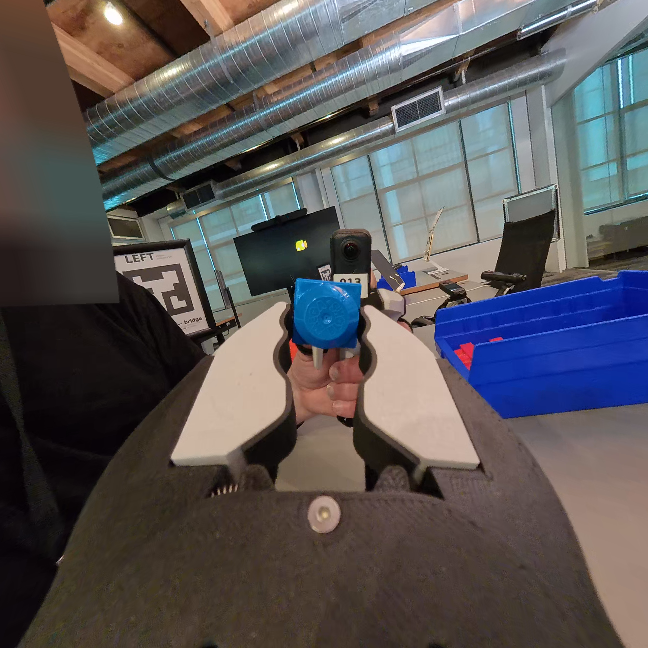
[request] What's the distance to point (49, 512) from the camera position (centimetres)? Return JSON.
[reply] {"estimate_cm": 21.8}
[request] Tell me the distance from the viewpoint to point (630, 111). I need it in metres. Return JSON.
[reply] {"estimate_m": 3.766}
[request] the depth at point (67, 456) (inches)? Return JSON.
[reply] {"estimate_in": 9.7}
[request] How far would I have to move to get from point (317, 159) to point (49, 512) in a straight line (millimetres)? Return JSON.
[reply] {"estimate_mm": 4913}
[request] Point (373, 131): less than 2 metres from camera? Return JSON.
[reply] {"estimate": false}
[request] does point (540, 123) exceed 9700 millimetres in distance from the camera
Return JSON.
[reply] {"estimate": false}
